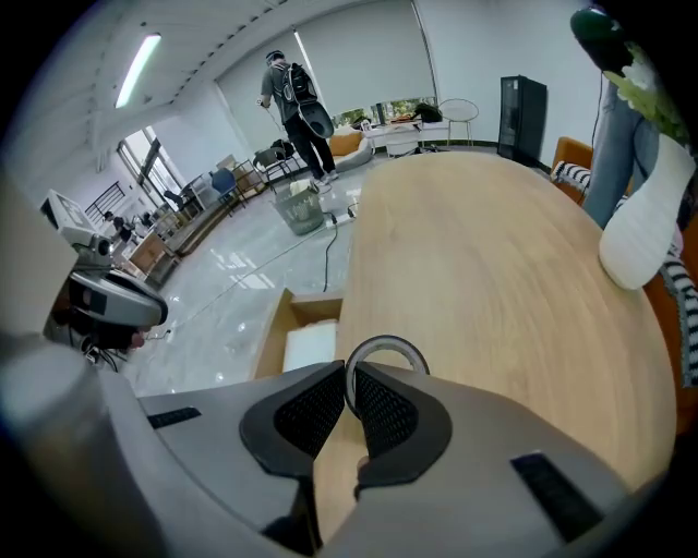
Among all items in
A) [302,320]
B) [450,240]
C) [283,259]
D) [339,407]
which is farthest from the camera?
[283,259]

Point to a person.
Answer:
(277, 84)

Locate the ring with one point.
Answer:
[385,347]

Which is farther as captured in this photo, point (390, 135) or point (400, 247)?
point (390, 135)

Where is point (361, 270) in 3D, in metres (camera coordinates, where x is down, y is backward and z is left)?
(-0.012, -0.202, -0.015)

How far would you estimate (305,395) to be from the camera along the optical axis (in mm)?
68

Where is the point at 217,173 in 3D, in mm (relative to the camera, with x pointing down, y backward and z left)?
(-1855, -2093, 2279)

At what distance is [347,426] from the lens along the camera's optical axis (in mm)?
105

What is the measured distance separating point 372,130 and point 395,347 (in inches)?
118.76

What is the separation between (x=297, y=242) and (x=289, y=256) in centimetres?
14.6

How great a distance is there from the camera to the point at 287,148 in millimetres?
2288

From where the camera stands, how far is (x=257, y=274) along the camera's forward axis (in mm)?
1086

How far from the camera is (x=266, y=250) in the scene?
4.124ft

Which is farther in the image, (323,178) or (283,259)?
(323,178)

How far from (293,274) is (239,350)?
1.724 ft

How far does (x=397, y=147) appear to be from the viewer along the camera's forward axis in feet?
5.805

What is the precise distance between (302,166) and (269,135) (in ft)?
2.982

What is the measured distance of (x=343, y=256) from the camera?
916 millimetres

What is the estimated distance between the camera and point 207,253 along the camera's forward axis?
1.779 meters
